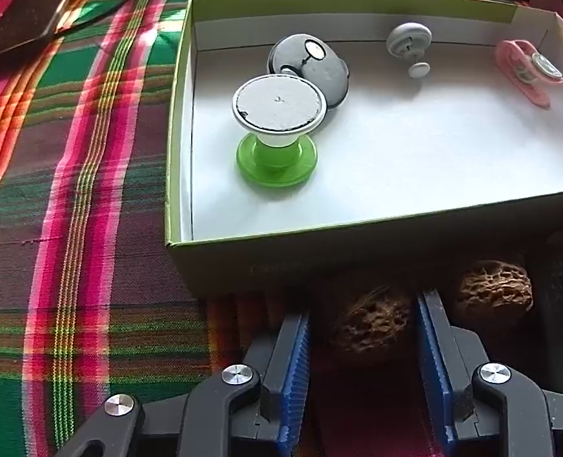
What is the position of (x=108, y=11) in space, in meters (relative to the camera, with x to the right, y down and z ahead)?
(-0.135, -0.151, 0.242)

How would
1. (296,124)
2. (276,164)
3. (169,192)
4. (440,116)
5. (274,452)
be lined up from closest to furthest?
(274,452) < (169,192) < (296,124) < (276,164) < (440,116)

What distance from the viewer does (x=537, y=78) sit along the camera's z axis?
183 millimetres

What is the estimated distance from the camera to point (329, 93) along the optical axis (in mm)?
171

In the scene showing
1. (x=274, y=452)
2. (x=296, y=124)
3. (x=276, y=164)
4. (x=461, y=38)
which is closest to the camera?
(x=274, y=452)

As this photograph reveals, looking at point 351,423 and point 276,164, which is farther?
point 276,164

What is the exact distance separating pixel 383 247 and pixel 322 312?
2.8 centimetres

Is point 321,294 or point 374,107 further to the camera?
point 374,107

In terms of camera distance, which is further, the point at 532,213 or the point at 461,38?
the point at 461,38

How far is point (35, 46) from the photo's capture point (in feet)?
0.697

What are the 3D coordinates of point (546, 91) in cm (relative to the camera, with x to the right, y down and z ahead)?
(16.4, -8.6, 19.8)

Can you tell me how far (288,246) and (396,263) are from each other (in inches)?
1.52

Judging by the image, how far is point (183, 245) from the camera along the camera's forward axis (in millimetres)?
104

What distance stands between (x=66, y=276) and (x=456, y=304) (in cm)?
14.1

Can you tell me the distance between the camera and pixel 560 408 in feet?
0.205

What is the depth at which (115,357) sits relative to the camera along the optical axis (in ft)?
0.407

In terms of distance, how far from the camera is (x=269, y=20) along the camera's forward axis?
7.69 inches

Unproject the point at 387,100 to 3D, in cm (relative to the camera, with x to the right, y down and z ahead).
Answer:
(5.2, -6.4, 18.6)

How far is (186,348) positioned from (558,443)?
0.360 ft

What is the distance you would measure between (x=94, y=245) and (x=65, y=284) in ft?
0.065

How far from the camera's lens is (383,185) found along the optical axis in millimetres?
158

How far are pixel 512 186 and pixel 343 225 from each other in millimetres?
104

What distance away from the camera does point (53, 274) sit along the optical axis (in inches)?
5.52
